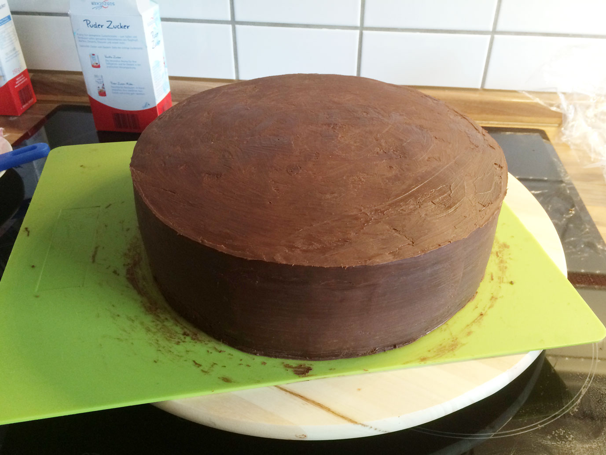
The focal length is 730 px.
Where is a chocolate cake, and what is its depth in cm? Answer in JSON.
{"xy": [316, 213], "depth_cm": 48.2}
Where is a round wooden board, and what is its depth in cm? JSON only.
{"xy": [373, 390], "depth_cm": 50.0}
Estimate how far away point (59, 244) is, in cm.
61.7
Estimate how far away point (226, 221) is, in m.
0.48
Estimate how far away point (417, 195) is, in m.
0.50
